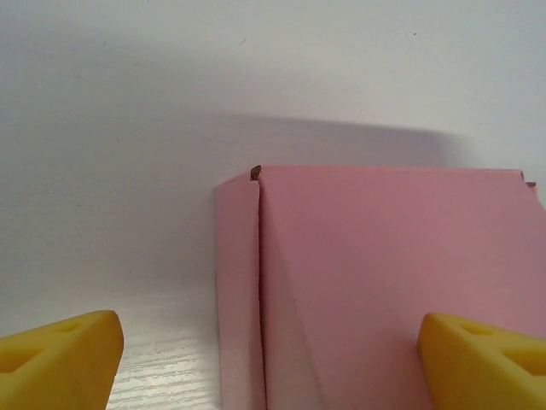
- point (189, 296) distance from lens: 5.5 inches
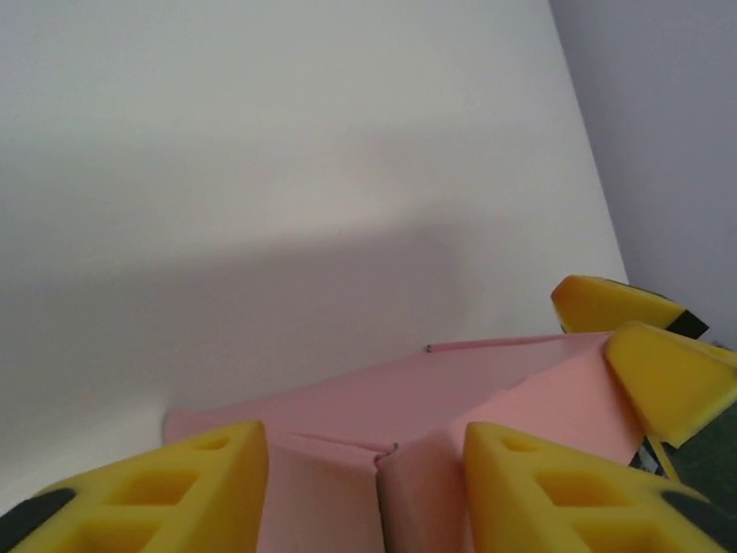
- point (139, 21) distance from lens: 6.8 inches
